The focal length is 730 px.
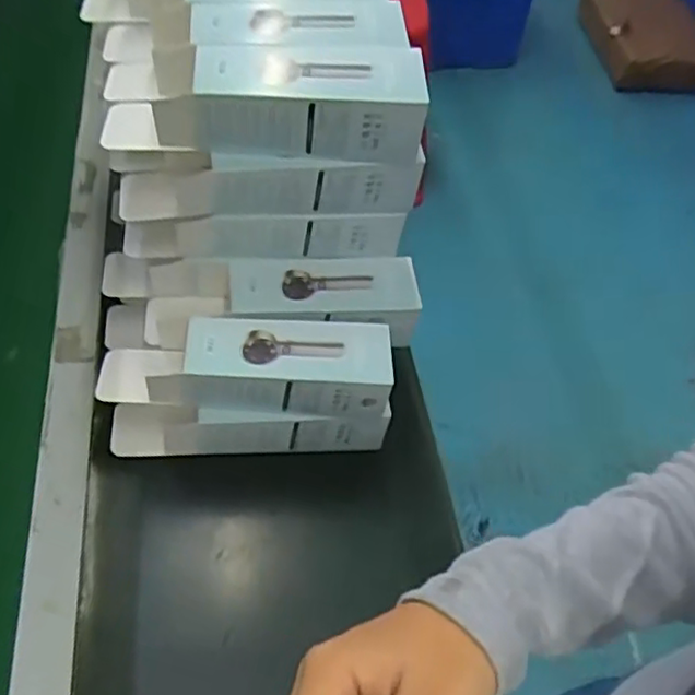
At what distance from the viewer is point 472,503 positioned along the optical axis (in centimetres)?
149.3

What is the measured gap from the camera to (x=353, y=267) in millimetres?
647

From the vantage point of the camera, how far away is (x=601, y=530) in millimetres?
327

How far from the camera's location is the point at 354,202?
1.949ft

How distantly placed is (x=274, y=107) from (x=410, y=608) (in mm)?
354

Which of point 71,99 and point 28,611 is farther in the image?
point 71,99

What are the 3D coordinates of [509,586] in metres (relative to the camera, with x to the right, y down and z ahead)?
(0.066, 0.097, 0.298)

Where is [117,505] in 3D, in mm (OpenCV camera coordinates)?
(-186, 128, 593)

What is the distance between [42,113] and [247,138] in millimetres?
523

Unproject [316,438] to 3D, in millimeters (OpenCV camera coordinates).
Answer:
(-27, 80, 638)

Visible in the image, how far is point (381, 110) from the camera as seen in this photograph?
0.51 metres

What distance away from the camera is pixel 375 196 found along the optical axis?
591 millimetres

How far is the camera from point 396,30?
53.7cm

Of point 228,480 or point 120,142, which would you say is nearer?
point 120,142

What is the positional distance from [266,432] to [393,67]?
304 millimetres

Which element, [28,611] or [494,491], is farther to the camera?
[494,491]

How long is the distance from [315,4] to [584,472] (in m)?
1.23

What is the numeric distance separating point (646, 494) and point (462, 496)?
1.19 meters

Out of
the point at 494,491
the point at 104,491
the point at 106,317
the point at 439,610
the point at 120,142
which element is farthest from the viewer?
the point at 494,491

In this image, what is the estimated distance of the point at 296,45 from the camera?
0.54m

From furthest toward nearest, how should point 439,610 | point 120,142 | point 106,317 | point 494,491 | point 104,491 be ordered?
point 494,491 → point 106,317 → point 104,491 → point 120,142 → point 439,610

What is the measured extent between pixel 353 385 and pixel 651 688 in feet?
0.92

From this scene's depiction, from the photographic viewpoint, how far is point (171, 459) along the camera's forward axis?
2.078 feet
